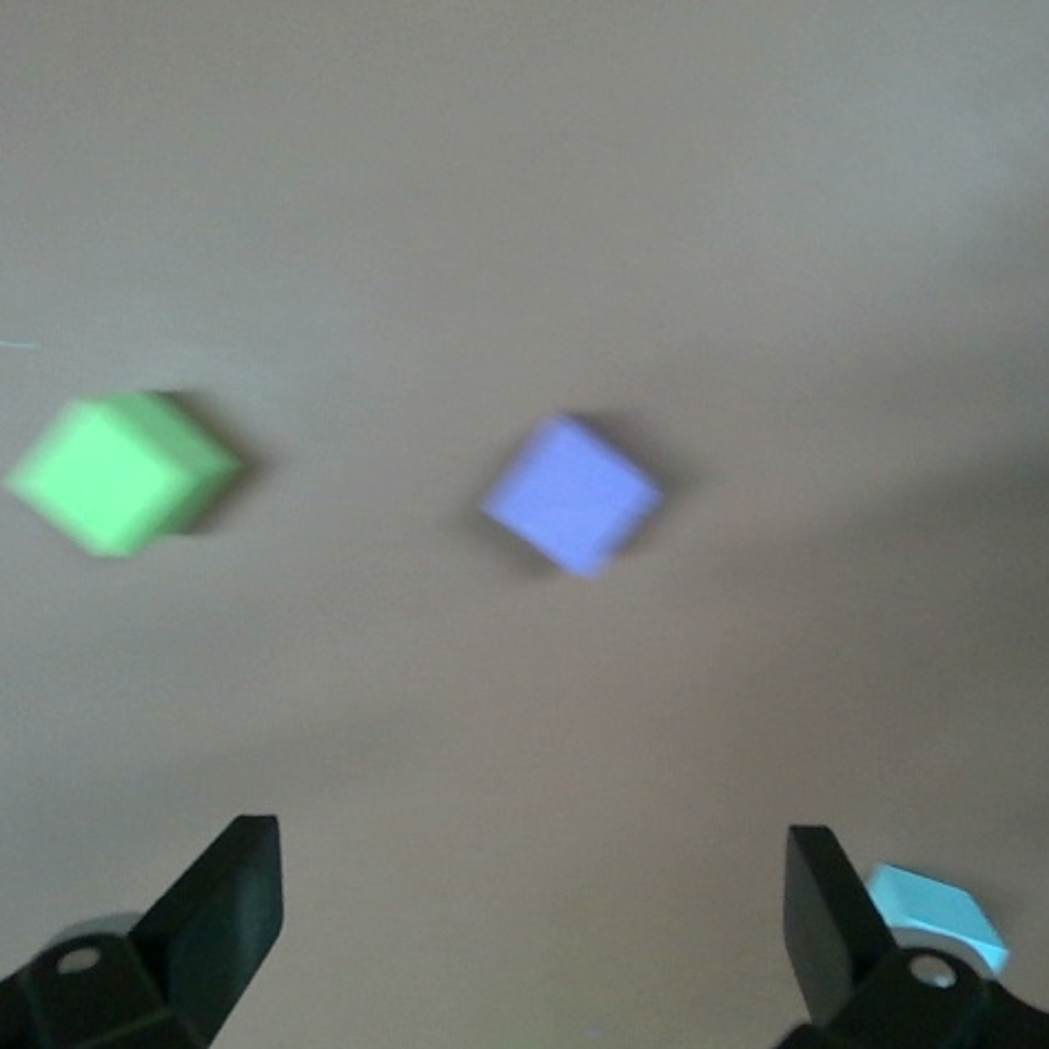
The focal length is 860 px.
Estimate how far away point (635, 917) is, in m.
0.540
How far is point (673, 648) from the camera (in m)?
0.504
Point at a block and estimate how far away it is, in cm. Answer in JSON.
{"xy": [125, 471], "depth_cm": 42.4}
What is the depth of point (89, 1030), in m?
0.090
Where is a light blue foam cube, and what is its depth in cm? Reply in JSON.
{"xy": [919, 903], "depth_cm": 50.2}
